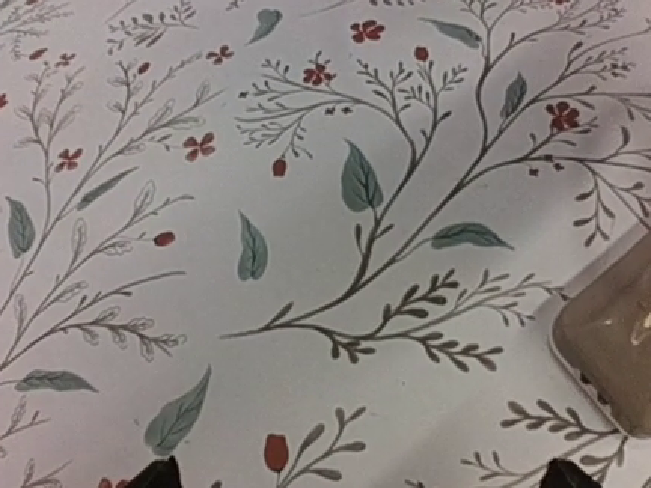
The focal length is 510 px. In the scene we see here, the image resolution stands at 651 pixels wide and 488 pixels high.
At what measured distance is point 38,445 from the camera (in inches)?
5.78

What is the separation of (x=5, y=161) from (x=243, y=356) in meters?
0.155

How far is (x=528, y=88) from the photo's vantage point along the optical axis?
0.196 meters

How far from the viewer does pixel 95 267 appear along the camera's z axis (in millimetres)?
177

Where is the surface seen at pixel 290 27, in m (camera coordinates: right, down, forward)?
(-0.018, -0.102, 0.228)

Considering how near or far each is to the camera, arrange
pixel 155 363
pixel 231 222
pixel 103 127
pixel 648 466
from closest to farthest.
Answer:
pixel 648 466
pixel 155 363
pixel 231 222
pixel 103 127

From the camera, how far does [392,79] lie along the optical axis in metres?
0.205

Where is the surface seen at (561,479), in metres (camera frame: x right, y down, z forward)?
(0.043, 0.045, 0.082)

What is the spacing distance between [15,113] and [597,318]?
10.55 inches

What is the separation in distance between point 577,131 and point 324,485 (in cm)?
15.9

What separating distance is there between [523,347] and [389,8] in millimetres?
169

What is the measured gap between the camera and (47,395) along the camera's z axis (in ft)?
0.509

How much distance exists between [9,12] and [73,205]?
0.198 metres

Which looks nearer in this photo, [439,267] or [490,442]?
[490,442]

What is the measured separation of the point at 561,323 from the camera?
135 millimetres

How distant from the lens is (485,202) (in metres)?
0.173

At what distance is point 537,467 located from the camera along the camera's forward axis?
130 millimetres

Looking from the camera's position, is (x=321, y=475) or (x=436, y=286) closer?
(x=321, y=475)

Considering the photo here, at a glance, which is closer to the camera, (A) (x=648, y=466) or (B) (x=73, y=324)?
(A) (x=648, y=466)

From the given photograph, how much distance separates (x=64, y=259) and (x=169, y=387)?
0.069 metres

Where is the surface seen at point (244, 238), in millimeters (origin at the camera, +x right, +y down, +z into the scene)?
(-28, -2, 176)

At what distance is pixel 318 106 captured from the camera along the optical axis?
0.202m

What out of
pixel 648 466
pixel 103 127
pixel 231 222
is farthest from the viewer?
pixel 103 127
